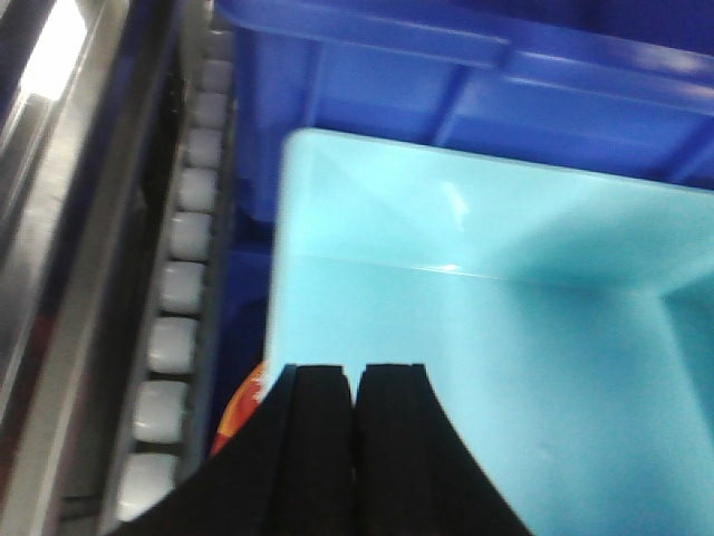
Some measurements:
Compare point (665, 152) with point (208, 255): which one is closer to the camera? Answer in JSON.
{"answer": "point (665, 152)"}
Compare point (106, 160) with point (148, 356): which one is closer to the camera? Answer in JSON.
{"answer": "point (148, 356)"}
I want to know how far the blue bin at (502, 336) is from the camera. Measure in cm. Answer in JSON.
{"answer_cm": 34.7}
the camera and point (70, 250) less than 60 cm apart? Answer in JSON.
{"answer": true}
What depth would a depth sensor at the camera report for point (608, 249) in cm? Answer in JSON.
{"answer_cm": 34.0}
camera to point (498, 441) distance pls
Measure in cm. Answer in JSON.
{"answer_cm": 31.2}
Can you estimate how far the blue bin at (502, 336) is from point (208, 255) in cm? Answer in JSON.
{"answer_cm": 19.6}
